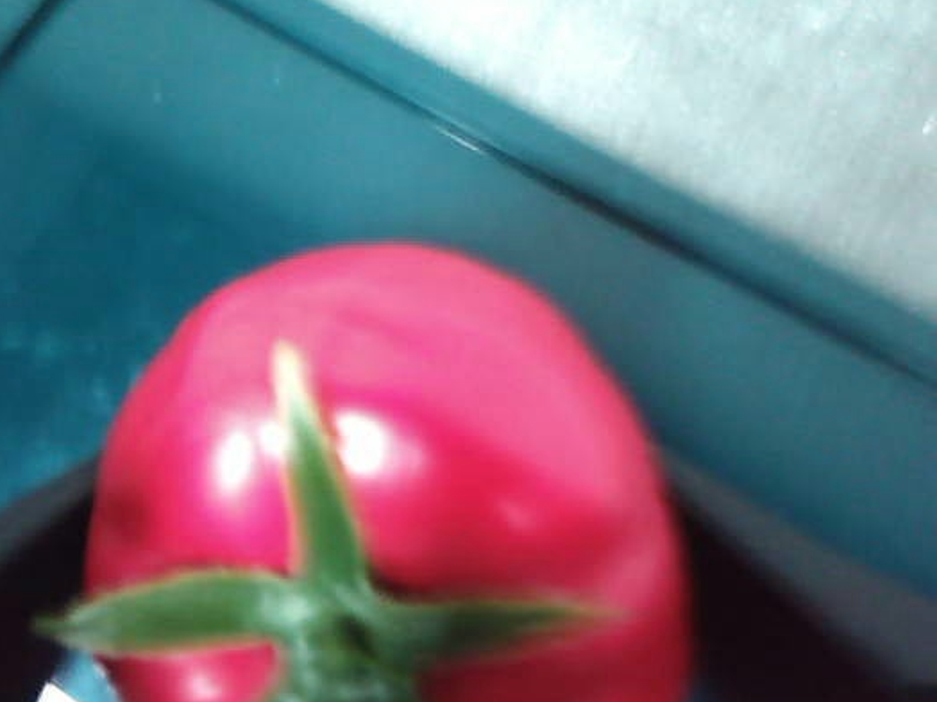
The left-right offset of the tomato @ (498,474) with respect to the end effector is 1.0 cm to the right.
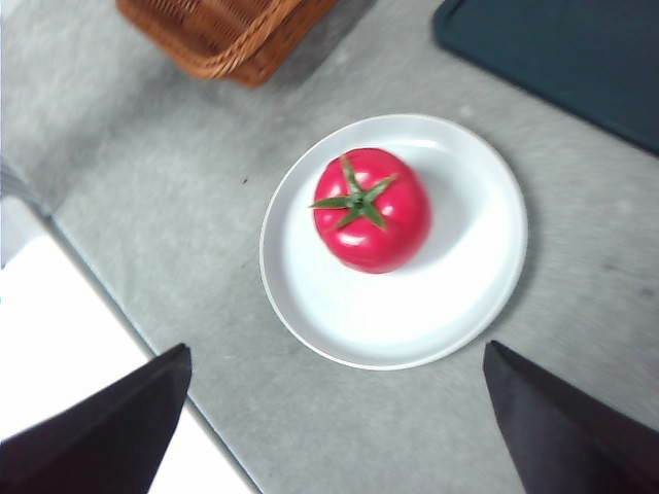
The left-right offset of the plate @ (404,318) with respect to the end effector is 4.4 cm to the right.
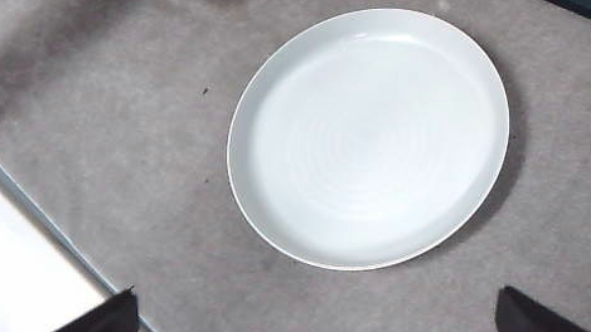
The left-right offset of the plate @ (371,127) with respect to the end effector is 3.6 cm to the right.
